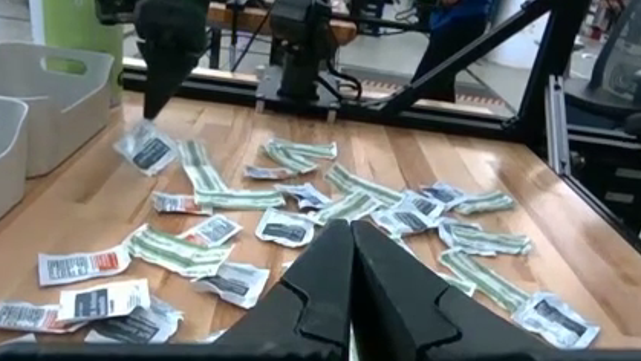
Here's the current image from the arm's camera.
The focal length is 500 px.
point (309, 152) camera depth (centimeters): 62
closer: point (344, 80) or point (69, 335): point (69, 335)
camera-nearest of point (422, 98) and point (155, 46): point (155, 46)
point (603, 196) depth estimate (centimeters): 80
